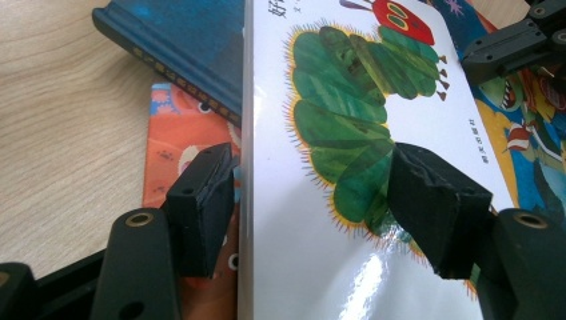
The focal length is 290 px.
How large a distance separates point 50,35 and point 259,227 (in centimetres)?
12.7

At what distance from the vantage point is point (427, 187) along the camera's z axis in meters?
0.073

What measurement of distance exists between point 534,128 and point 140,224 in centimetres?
25.2

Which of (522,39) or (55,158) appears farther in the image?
(522,39)

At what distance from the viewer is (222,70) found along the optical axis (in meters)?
0.117

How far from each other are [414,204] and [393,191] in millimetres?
11

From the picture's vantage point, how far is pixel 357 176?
94 millimetres

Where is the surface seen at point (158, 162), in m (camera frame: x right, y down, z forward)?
(-0.044, 0.001, 0.102)

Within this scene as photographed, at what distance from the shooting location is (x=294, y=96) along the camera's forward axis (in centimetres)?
9.7

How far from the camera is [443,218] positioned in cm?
6.8

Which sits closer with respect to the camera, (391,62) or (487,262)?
(487,262)

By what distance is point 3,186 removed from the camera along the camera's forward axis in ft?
0.325

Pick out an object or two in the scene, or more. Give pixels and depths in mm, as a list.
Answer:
- dark blue book (194, 46): 116 mm
- green caterpillar (373, 80): 122 mm

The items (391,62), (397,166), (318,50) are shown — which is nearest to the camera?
(397,166)

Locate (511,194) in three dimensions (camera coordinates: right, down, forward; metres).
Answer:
(0.130, 0.019, 0.163)

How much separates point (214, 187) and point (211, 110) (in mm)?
52

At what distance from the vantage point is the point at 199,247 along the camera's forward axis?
0.226ft

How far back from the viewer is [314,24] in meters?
0.122
